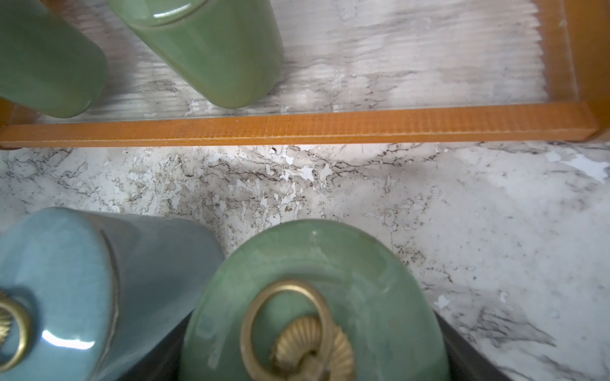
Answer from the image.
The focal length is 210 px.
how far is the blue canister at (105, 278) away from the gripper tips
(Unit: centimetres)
8.2 cm
